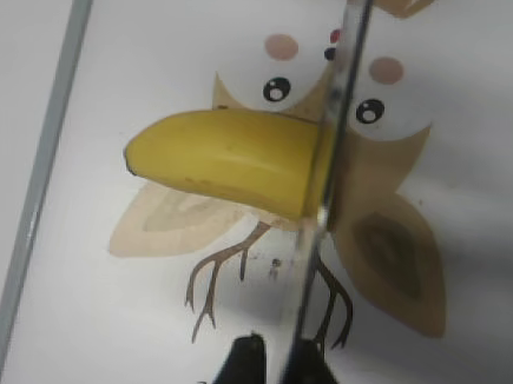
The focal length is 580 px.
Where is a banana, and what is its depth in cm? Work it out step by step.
Location: (249, 158)
Opposite edges: (210, 196), (234, 109)
Span in pixels = sqrt((234 - 210)^2 + (196 - 109)^2) = 90 px
Real span: about 3.2 cm
Distance from the camera = focal length * real span / span in pixels = 580 * 3.2 / 90 = 20.6 cm
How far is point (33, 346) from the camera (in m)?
0.241
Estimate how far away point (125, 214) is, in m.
0.237
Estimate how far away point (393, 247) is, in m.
0.230
